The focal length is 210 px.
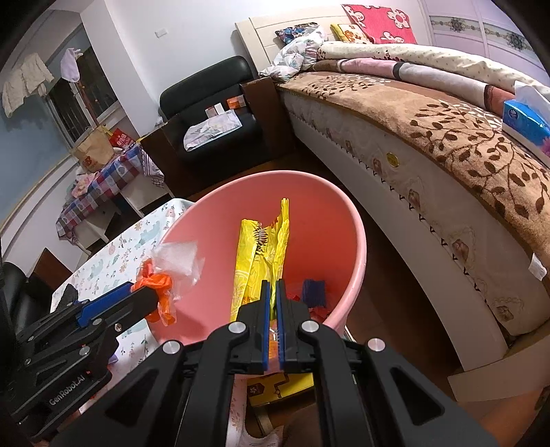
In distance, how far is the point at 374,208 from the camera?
61.6 centimetres

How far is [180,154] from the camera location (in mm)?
1142

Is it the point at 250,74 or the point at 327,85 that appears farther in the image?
the point at 250,74

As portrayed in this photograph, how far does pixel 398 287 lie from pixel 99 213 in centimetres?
225.4

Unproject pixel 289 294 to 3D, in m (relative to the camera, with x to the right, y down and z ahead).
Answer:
(0.028, 0.104, 0.350)

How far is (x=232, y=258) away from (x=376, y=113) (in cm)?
42.5

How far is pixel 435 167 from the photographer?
0.898ft

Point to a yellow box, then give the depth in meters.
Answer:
(272, 389), 0.280 meters

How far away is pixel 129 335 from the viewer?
0.20 metres

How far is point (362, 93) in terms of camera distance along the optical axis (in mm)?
461

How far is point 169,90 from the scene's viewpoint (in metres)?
1.31

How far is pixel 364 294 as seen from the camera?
58.7cm

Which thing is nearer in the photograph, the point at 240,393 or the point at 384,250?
the point at 240,393

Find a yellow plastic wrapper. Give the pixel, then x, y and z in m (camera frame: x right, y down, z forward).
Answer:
(258, 254), at (-0.011, 0.016, 0.159)

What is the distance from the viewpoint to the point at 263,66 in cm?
131.8

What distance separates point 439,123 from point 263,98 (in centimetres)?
104.9

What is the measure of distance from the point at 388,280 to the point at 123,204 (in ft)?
7.47

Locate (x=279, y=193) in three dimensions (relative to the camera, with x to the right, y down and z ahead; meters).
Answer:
(0.007, -0.049, 0.254)

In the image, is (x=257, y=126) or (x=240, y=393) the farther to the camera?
(x=257, y=126)
